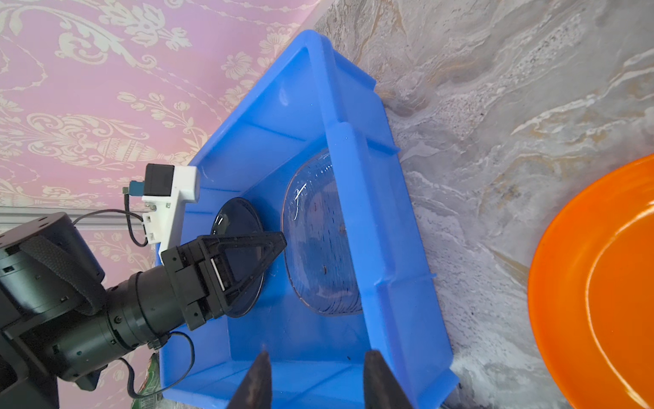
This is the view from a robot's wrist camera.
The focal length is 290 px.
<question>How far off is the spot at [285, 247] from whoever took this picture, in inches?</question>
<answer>12.4 in</answer>
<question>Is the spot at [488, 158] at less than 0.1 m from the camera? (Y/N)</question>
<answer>N</answer>
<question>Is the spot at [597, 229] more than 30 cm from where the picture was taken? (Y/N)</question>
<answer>N</answer>
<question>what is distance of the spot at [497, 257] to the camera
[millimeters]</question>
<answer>201 mm</answer>
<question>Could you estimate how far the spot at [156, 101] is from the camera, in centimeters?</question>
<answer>43.9 cm</answer>
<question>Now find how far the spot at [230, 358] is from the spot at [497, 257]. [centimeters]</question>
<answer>38.6 cm</answer>
